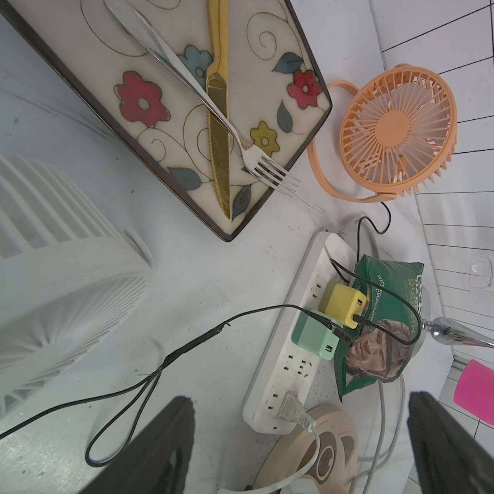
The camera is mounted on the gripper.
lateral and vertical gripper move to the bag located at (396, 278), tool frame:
15 cm to the right, 12 cm down
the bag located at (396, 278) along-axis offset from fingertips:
26 cm
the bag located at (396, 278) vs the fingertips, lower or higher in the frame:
higher
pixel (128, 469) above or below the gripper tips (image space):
below
